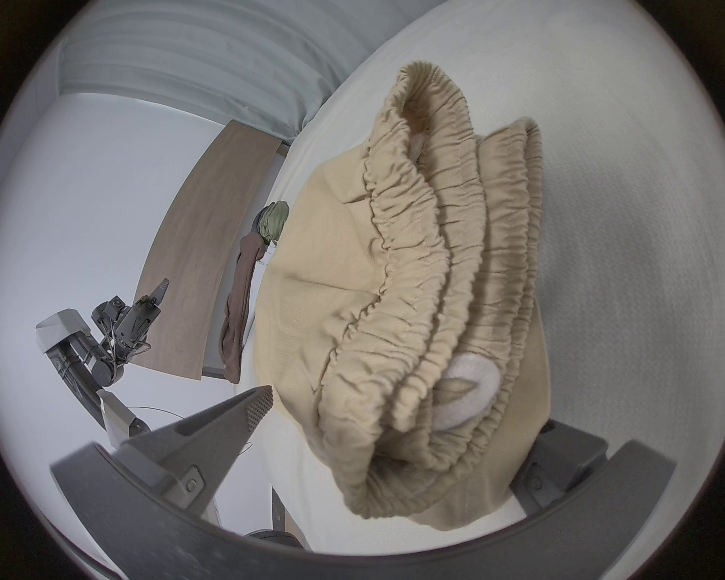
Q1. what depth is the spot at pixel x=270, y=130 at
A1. 39.0 in

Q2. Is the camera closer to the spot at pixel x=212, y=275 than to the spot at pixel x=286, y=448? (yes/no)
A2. No

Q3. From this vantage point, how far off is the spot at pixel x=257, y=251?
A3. 16.3 in

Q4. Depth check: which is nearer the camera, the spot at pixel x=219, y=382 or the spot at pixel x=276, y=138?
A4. The spot at pixel x=219, y=382

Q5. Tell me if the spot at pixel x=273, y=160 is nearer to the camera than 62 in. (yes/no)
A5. Yes

